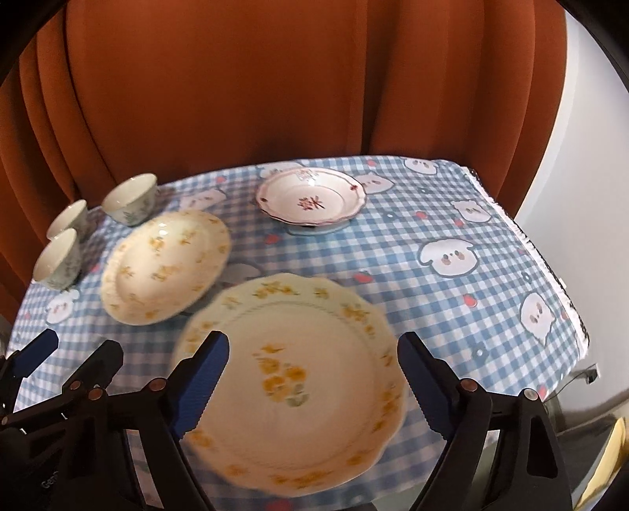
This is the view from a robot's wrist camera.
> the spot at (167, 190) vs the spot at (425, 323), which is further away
The spot at (167, 190)
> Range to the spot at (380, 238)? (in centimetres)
36 cm
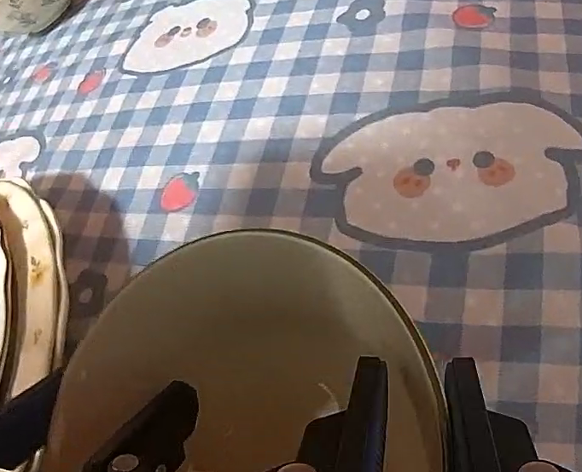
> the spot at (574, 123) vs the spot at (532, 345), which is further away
The spot at (574, 123)
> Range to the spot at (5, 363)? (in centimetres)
20 cm
